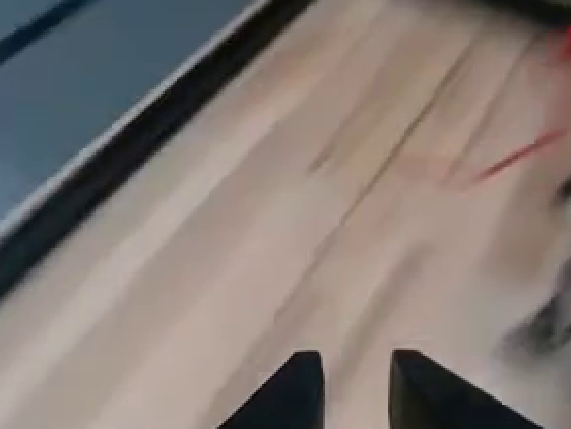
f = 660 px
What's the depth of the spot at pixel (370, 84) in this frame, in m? 0.541
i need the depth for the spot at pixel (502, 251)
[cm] 43.7
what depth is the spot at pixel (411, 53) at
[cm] 57.3
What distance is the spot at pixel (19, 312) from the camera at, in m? 0.373
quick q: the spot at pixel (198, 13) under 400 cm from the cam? Yes.
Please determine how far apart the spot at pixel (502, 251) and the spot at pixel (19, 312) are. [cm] 30.6
